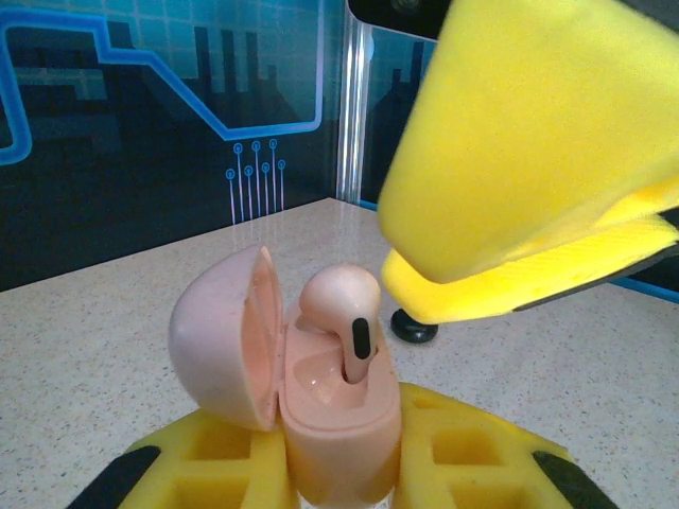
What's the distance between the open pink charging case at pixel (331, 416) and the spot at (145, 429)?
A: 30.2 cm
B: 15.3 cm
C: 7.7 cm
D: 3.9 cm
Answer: A
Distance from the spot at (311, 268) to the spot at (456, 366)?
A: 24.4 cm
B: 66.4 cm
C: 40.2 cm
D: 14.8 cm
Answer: A
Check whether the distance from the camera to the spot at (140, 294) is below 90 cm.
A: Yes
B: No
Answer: A
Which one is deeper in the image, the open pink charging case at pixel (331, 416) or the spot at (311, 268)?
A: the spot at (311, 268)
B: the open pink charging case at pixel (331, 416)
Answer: A
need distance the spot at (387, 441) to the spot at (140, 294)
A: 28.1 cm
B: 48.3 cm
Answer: B
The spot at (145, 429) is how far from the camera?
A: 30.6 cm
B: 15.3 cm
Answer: A
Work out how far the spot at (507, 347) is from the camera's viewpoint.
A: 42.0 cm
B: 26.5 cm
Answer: A
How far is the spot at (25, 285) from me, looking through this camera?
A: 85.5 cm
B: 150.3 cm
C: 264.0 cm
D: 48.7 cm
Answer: D
